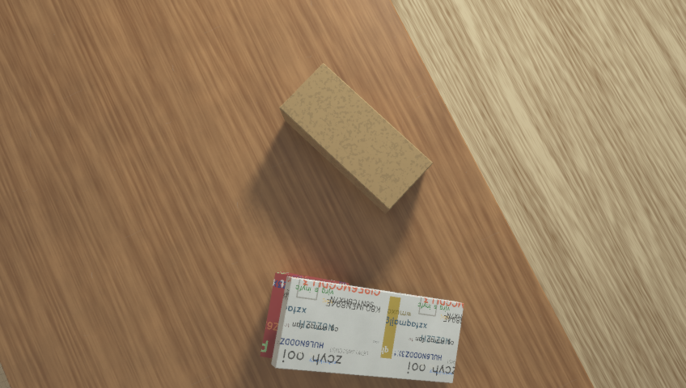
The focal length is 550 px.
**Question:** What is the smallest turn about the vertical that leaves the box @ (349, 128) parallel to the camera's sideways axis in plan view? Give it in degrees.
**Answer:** 43

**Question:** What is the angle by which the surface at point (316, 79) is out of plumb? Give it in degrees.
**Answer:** 90

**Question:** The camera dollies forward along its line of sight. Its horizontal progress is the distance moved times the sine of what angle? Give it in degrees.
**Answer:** 7

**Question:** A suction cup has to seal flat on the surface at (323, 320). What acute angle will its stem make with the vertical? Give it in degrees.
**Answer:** 23

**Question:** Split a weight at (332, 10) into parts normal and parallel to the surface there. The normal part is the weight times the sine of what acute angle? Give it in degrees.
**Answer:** 90

